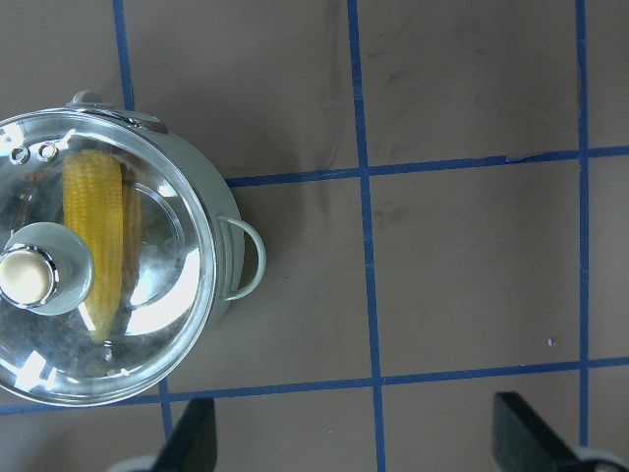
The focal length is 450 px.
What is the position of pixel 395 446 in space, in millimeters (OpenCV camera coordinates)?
(87, 249, 528)

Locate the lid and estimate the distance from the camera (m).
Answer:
(157, 295), 0.401 m

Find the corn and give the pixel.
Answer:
[92, 237]

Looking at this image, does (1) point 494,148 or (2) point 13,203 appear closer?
(2) point 13,203

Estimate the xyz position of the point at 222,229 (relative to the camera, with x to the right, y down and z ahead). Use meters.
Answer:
(-0.085, -0.003, 0.394)

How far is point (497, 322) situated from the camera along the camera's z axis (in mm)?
509

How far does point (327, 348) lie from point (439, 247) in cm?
16.9

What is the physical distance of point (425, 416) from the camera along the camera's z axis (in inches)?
20.58

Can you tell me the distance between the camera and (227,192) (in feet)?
1.481

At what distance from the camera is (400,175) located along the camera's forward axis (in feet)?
1.601

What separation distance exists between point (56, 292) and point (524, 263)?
0.448 metres

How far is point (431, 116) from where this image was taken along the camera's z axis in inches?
18.89

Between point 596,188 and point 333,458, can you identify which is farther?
point 333,458

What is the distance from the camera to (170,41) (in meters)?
0.470

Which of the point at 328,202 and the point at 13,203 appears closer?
the point at 13,203

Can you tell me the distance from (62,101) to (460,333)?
49.9cm

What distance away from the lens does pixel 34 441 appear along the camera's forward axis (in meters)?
0.528

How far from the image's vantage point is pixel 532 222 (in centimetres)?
49.4

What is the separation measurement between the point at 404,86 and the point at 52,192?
352 mm
